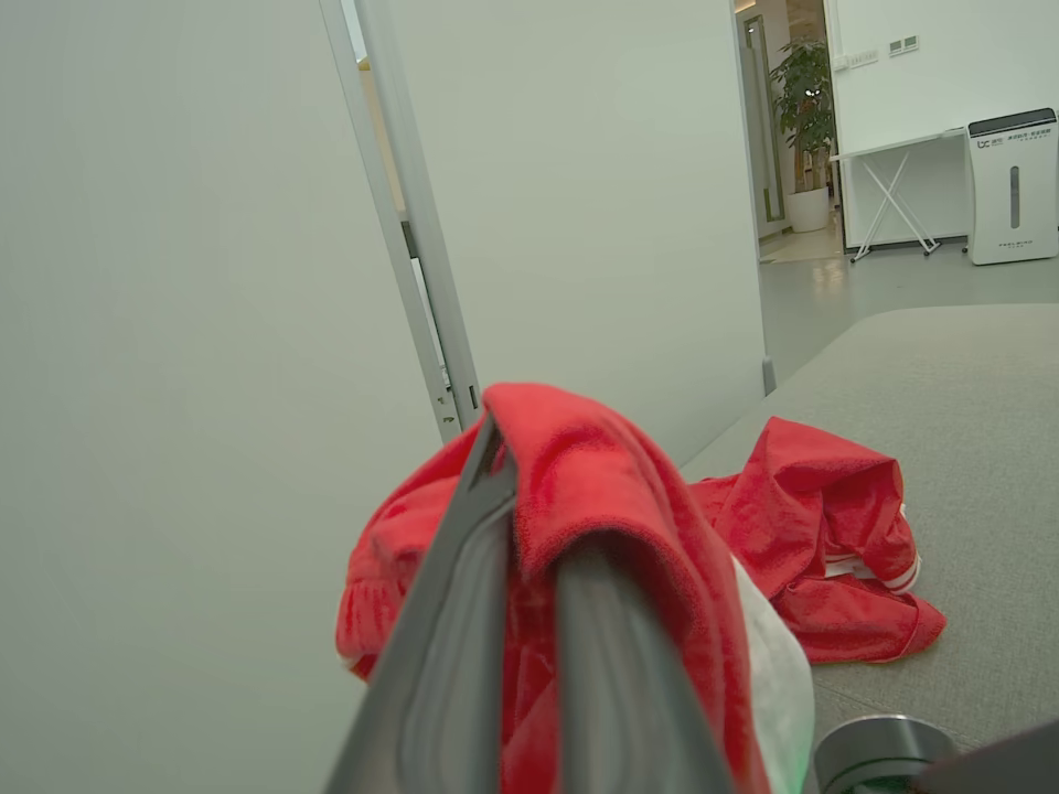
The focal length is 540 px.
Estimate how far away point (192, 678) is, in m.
0.55
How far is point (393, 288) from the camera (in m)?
0.69
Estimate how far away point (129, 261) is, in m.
0.50
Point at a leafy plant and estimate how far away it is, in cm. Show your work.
Pixel: (804, 70)
Endpoints: (798, 39), (808, 188)
Span in pixels = sqrt((808 - 798)^2 + (188 - 39)^2) = 149 px
True span ≈ 116.5 cm
Depth = focal length * true span / span in pixels = 540 * 116.5 / 149 = 422.2 cm
